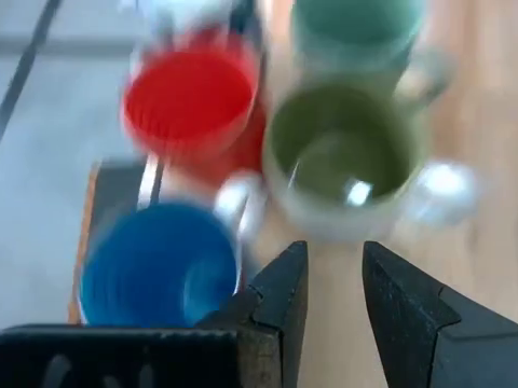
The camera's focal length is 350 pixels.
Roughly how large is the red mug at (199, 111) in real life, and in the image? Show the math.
True size ≈ 7.9 cm
Edges: (124, 121), (262, 104)
Size in the image = sqrt((262 - 124)^2 + (121 - 104)^2) = 139 px
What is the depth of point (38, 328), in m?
0.038
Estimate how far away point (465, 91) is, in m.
0.349
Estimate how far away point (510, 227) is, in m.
0.301
